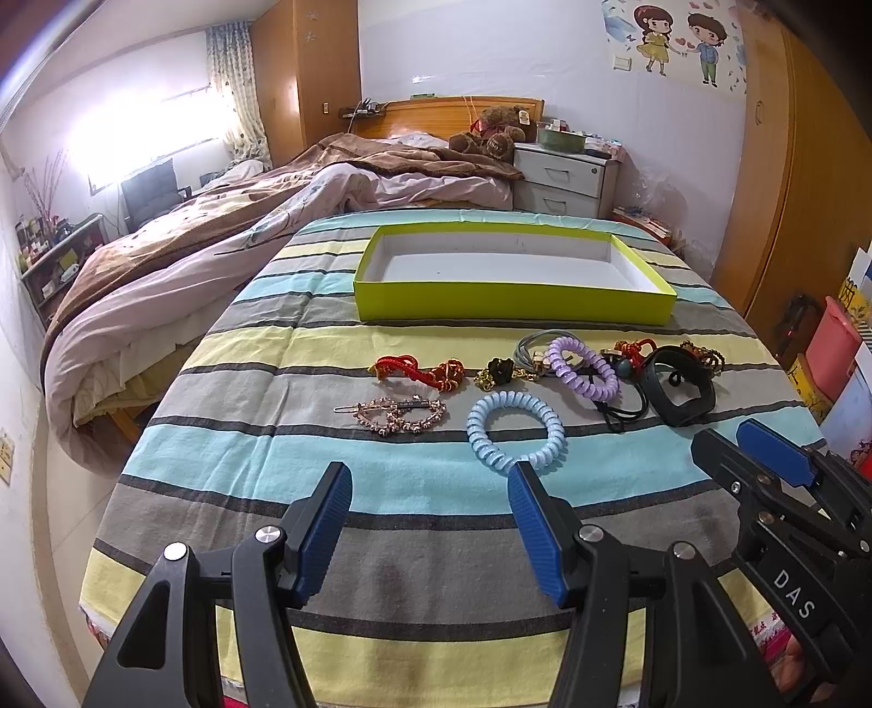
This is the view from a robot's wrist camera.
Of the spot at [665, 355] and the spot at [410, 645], the spot at [410, 645] is lower.
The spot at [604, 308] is 17 mm above the work surface.
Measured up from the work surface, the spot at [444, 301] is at 17 mm.
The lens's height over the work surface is 144 mm.
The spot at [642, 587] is 66 mm above the work surface.
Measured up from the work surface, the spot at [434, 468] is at 0 mm.
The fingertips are 28 mm off the work surface.
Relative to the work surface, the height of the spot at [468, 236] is 17 mm.
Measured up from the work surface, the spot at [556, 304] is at 17 mm.
